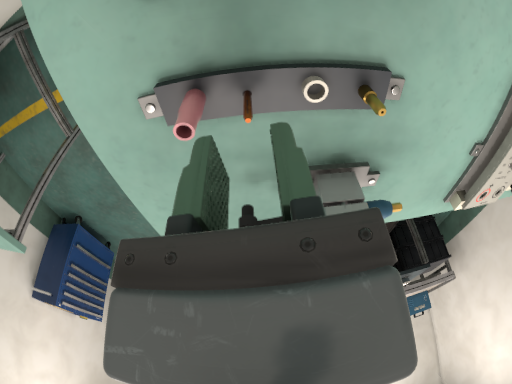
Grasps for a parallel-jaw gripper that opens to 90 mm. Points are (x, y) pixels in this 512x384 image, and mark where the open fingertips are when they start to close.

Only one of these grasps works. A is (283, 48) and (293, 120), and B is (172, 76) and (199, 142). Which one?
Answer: A

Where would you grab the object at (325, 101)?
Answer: [[290, 51], [290, 118]]

